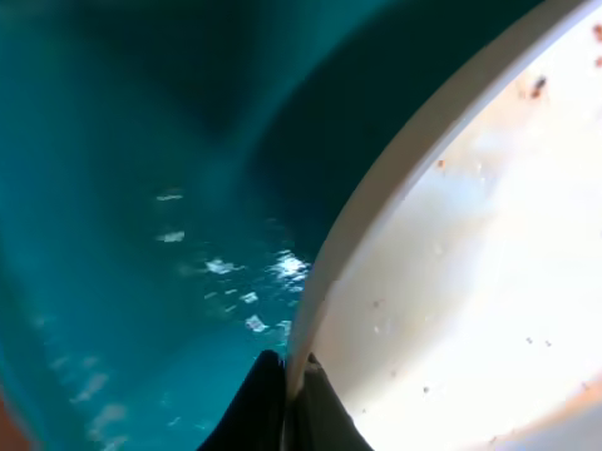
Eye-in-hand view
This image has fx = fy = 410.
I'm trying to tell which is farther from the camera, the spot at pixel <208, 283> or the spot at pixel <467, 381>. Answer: spot at pixel <208, 283>
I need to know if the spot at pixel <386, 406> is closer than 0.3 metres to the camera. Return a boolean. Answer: True
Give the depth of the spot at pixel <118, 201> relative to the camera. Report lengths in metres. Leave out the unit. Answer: 0.129
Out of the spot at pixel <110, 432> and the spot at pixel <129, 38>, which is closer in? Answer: spot at pixel <129, 38>
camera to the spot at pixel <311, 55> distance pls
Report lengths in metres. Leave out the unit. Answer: 0.111
